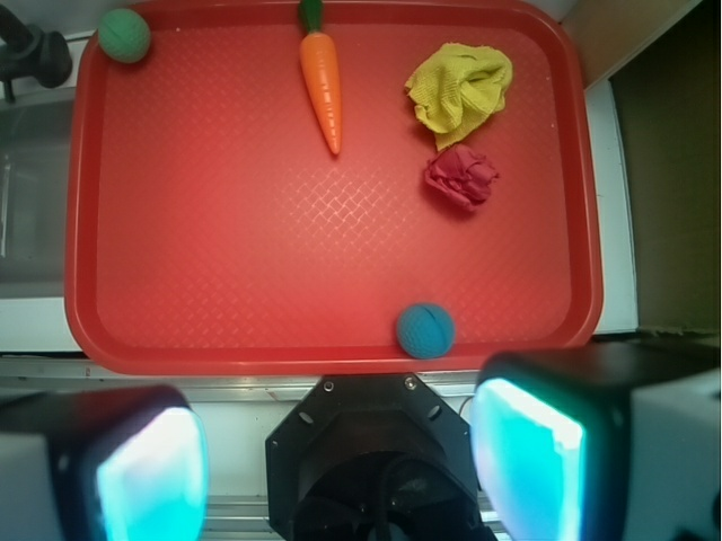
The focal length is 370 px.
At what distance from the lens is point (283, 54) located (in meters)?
0.293

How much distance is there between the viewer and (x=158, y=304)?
0.278 meters

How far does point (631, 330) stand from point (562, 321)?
6.5 cm

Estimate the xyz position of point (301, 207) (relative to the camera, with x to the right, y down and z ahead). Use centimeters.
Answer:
(-3.1, -5.2, 28.3)

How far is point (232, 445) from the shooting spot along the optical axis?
0.275 m

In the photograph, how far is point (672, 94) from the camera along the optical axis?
238 mm

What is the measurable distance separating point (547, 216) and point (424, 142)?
0.369 feet

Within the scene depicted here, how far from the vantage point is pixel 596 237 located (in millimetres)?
273

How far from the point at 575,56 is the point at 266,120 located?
25.5 cm

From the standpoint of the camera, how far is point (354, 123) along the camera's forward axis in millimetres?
288

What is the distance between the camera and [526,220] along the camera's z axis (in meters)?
0.285

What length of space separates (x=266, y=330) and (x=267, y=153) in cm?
13.6

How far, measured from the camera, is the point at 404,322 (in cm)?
25.8

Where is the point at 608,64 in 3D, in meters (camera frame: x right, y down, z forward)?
(0.196, -0.156, 0.253)

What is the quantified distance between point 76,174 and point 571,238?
15.23 inches

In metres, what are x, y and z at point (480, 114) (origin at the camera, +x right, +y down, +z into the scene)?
(0.093, -0.110, 0.248)

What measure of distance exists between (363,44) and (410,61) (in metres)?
0.040

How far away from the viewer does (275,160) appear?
11.26 inches
